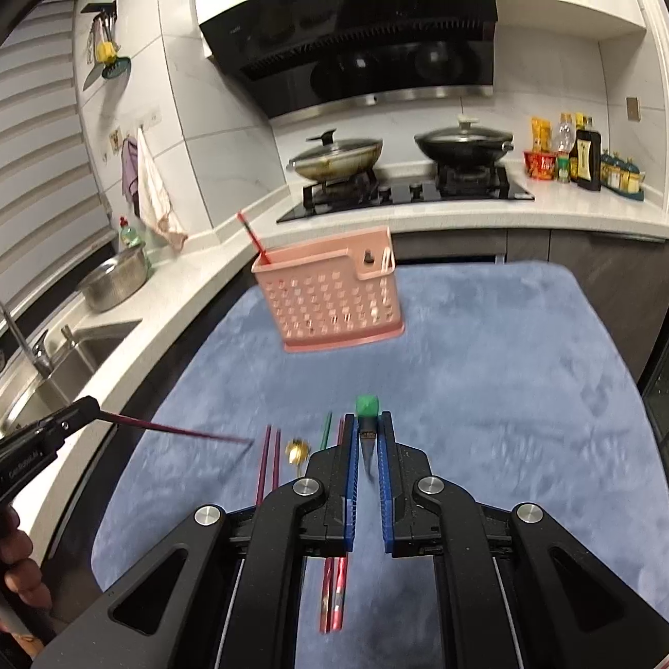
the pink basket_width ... 17.7 cm.
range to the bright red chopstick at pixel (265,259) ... 43.3 cm.
